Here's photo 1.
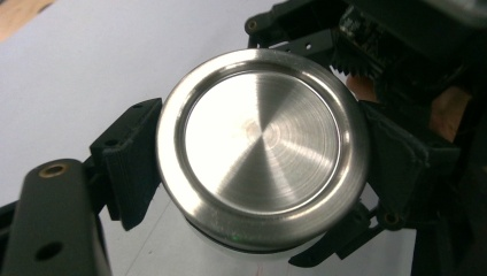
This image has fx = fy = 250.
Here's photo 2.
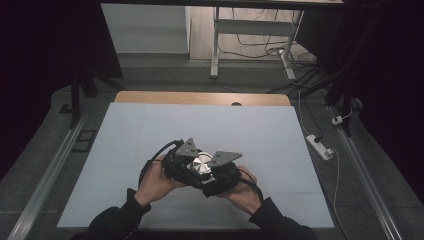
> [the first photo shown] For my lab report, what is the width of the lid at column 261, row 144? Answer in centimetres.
Approximately 7 cm
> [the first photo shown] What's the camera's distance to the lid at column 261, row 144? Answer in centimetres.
Approximately 8 cm
